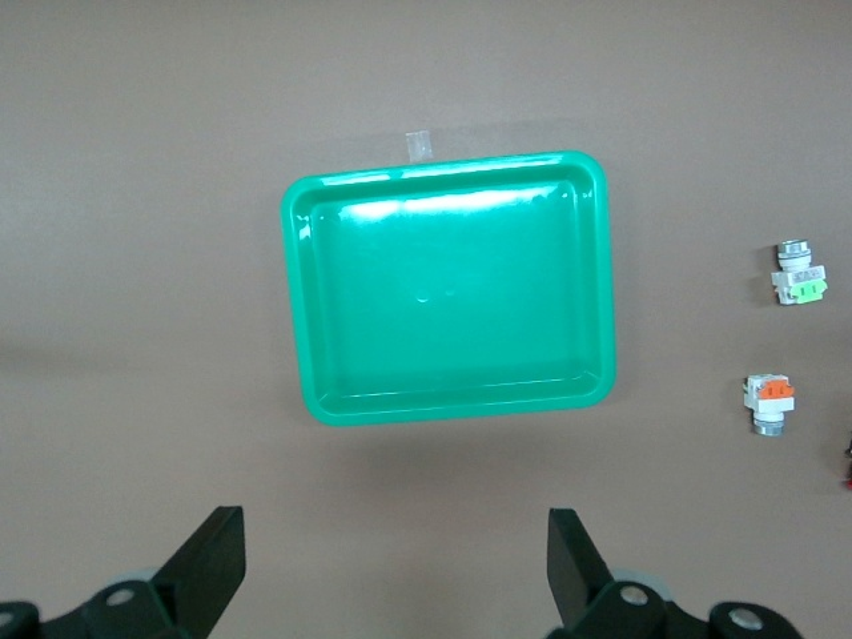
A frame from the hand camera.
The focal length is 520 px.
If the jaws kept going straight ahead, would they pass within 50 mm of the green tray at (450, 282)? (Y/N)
N.

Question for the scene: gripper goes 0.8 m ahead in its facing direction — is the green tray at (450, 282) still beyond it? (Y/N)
N.

